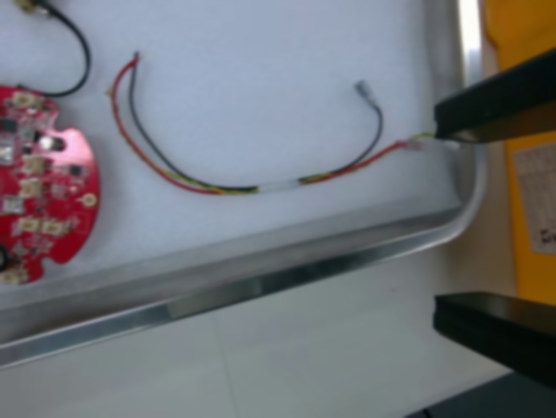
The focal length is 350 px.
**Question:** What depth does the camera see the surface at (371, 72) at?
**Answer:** 204 millimeters

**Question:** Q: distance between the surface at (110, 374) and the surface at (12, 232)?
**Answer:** 95 millimeters

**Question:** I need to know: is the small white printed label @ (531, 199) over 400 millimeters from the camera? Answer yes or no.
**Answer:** No

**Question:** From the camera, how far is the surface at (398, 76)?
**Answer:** 208 millimeters

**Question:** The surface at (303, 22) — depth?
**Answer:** 191 millimeters

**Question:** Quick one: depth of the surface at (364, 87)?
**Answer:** 204 millimeters

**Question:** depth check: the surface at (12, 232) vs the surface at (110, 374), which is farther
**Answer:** The surface at (110, 374)

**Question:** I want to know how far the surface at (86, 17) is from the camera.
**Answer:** 165 millimeters

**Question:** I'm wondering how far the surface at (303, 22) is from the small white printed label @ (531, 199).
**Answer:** 195 millimeters

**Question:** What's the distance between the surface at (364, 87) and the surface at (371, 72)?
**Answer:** 10 millimeters

